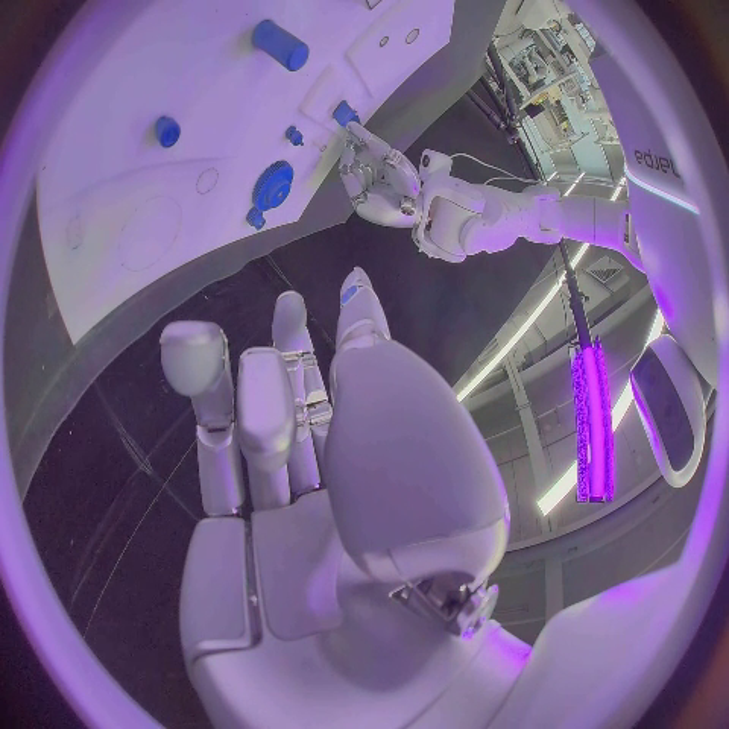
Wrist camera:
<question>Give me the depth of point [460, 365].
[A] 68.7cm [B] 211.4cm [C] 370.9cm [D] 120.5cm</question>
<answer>D</answer>
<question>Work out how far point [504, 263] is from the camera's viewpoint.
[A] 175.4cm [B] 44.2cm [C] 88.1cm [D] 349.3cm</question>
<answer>C</answer>
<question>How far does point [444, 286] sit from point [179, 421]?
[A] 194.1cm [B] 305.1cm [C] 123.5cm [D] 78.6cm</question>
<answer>C</answer>
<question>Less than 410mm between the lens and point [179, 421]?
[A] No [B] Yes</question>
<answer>A</answer>
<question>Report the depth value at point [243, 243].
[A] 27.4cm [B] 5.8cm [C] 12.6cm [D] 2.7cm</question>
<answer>A</answer>
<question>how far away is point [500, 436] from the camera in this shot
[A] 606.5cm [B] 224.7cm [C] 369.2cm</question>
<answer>B</answer>
